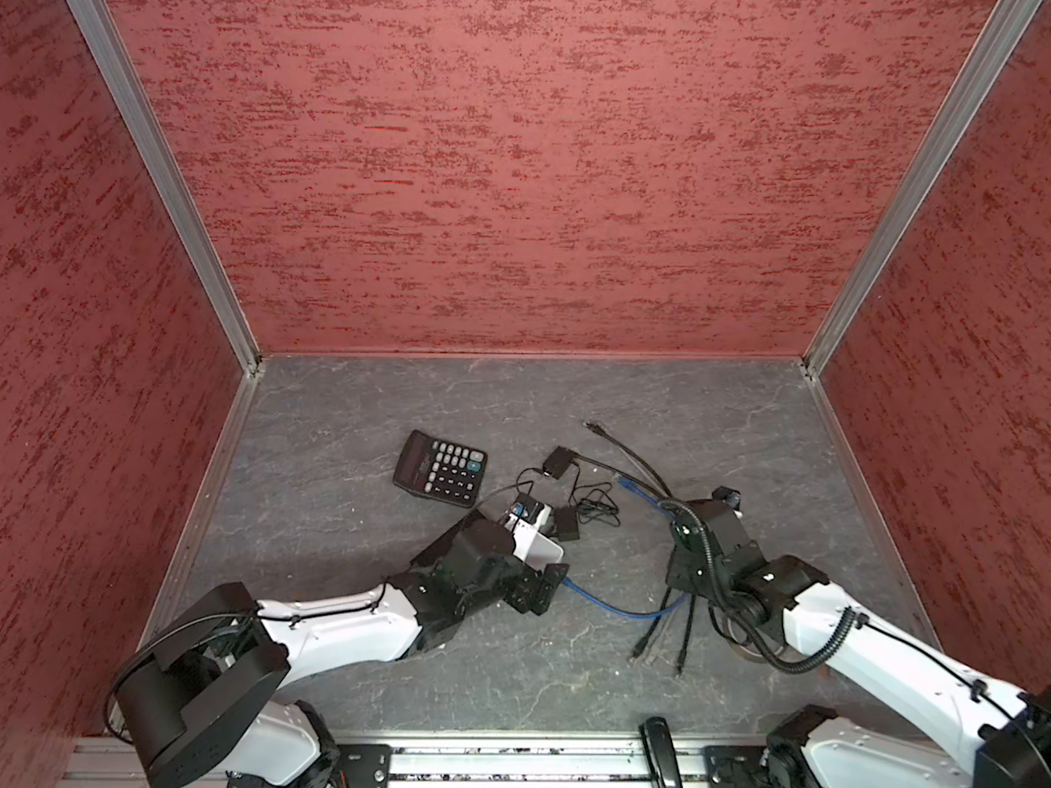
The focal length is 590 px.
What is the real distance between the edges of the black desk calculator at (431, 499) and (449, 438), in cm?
11.7
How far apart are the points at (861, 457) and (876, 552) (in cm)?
22.7
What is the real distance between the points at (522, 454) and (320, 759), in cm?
58.4
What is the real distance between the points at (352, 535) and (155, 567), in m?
0.315
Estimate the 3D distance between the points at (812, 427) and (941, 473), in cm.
24.0
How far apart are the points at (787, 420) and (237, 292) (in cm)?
109.8
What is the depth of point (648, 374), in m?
1.225
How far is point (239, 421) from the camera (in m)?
1.165
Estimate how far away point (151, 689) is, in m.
0.450
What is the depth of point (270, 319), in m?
1.198
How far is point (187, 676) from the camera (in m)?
0.460
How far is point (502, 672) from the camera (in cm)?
84.1
